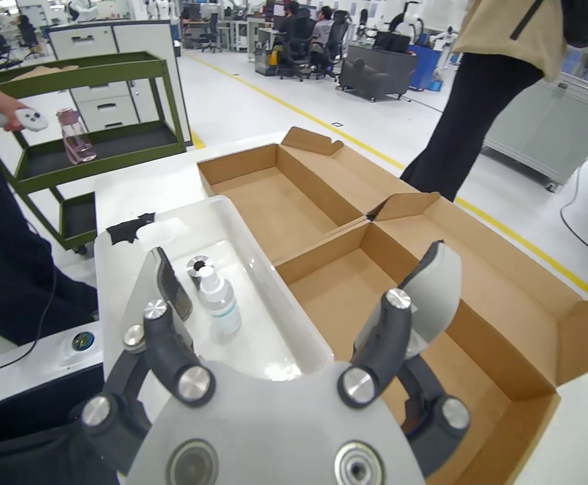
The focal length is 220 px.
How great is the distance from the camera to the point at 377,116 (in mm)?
2616

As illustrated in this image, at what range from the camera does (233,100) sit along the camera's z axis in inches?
107.48

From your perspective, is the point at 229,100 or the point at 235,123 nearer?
the point at 235,123

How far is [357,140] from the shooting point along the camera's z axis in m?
2.107

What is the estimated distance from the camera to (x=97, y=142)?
101.4cm

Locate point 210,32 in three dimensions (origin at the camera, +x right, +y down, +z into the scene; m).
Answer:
(-1.649, -4.592, 4.660)

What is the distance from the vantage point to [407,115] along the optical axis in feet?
8.924

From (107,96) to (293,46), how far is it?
3.089 meters

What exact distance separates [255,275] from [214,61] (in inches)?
220.16

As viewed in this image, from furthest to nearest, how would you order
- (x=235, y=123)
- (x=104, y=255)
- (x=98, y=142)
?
1. (x=235, y=123)
2. (x=98, y=142)
3. (x=104, y=255)

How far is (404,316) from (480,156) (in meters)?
2.917

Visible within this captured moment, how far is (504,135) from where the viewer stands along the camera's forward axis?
73.55 inches

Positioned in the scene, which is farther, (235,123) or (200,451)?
(235,123)

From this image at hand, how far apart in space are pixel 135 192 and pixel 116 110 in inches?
63.33

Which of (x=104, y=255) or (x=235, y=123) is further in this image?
(x=235, y=123)

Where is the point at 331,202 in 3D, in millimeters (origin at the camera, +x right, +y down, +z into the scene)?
(98, -69, 455)

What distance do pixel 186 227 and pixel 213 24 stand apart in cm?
633.0

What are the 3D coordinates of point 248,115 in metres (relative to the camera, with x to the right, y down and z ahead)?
(-0.400, -1.349, 2.411)

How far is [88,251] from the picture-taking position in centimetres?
108.8

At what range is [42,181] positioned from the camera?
770 millimetres

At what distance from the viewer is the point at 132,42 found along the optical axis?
4.247ft

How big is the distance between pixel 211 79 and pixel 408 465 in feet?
14.278

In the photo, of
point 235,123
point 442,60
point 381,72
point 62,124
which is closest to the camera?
point 62,124
